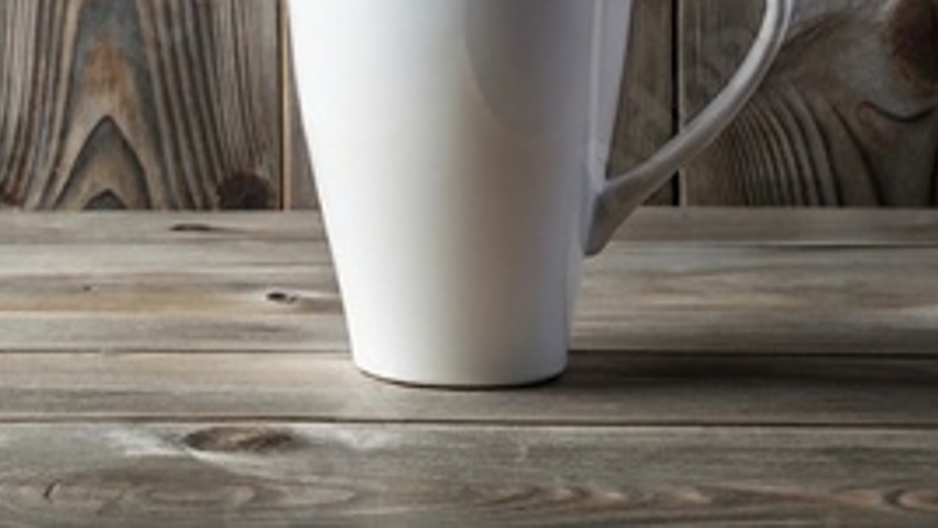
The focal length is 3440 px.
| est. distance the mug base @ (463, 382) to the mug handle @ (733, 89) | 10.1 cm |
| the mug base max extent | 5.1 cm |
